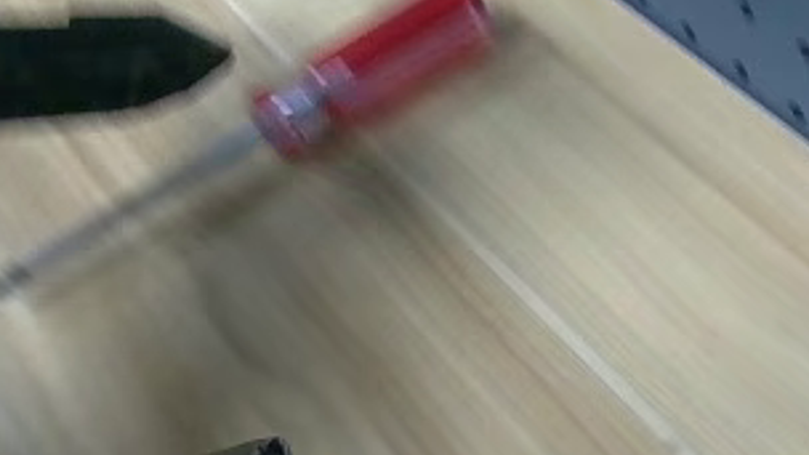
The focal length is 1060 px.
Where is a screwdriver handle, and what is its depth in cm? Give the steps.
Location: (432, 33)
Edge pixels: (263, 137), (482, 4)
Size in pixels = sqrt((482 - 263)**2 + (137 - 4)**2) = 256 px
Physical size ~ 8.3 cm
Depth = focal length * physical size / size in pixels = 1060 * 8.3 / 256 = 34.4 cm
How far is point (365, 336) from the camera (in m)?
0.308
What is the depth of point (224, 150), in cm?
34.7
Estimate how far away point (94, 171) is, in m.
0.357
